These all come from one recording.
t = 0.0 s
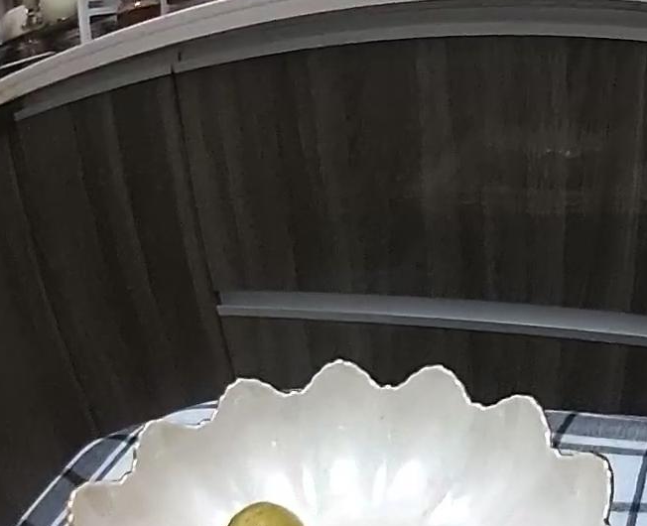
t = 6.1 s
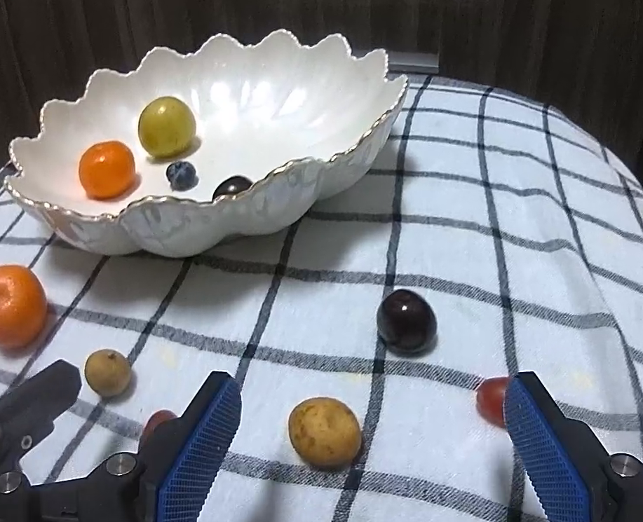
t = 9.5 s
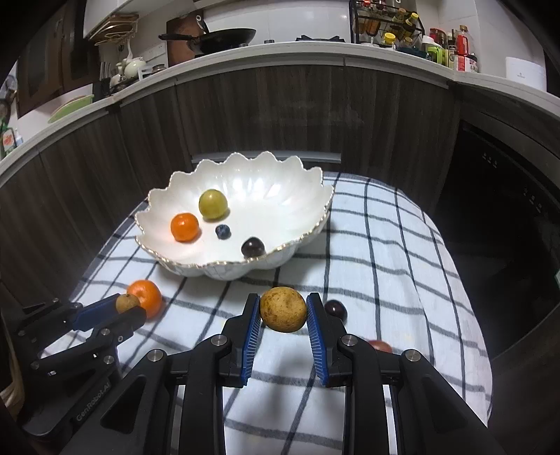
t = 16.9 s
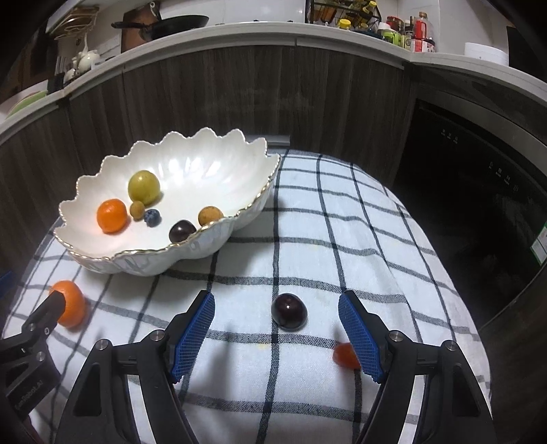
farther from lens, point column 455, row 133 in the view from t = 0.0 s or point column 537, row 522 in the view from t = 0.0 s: point column 455, row 133 in the view from t = 0.0 s
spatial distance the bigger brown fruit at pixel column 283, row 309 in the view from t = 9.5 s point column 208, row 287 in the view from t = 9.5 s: 7 inches
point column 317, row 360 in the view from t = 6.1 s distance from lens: 7 inches
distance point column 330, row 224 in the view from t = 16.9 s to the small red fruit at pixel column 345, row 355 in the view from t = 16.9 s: 6 inches
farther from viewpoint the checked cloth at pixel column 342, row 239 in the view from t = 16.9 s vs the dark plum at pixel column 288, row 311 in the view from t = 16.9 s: the checked cloth
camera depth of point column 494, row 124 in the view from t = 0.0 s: 24 inches
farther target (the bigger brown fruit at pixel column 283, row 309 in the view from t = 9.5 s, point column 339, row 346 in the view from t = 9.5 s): the bigger brown fruit at pixel column 283, row 309 in the view from t = 9.5 s
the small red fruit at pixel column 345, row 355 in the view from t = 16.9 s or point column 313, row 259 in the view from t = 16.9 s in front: the small red fruit at pixel column 345, row 355 in the view from t = 16.9 s
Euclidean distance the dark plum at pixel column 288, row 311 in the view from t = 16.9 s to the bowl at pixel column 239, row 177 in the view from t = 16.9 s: 8 inches
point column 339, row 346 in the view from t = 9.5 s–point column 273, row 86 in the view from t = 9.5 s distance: 28 inches
